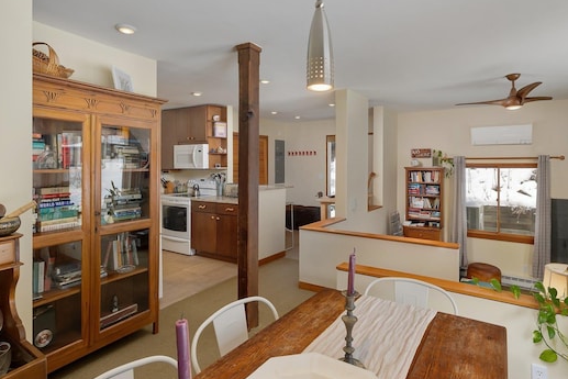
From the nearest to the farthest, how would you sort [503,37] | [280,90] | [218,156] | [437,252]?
[503,37], [437,252], [280,90], [218,156]

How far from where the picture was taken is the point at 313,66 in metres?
1.24

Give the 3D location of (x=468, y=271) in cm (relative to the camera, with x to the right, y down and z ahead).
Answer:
(292, 130, 492)

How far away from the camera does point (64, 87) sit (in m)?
2.24

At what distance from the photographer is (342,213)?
4.21 metres

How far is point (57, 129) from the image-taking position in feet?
7.65

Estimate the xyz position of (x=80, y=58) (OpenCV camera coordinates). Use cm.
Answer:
(-159, -103, 274)

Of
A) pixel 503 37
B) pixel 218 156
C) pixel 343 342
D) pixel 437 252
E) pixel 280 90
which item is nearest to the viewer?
pixel 343 342

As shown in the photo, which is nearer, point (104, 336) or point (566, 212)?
point (104, 336)

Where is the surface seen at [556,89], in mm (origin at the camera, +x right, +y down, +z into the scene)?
(3567, -1308, 4019)

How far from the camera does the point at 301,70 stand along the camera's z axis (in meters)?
3.44

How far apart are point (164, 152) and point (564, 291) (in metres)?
5.65

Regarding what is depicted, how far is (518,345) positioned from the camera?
1.74 m

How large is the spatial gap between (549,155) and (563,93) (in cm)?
97

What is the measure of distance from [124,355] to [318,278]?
2037 millimetres

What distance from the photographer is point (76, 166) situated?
2.42 m

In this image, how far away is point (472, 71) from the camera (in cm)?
334

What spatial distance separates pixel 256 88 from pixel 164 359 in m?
2.15

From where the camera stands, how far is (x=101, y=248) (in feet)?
8.47

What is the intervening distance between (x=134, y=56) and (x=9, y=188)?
6.47 ft

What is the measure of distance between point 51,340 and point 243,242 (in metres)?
1.43

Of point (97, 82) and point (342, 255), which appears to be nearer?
point (97, 82)

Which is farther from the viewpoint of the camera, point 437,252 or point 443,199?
point 443,199
